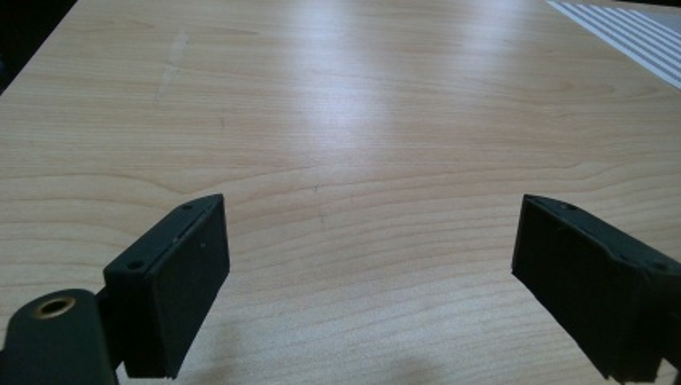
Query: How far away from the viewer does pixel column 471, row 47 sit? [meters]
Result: 0.302 m
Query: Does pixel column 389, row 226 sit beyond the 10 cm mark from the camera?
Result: yes
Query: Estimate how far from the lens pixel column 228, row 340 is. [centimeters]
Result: 11.2 cm
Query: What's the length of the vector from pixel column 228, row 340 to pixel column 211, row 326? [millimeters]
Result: 8 mm
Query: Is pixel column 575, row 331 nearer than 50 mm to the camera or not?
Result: no
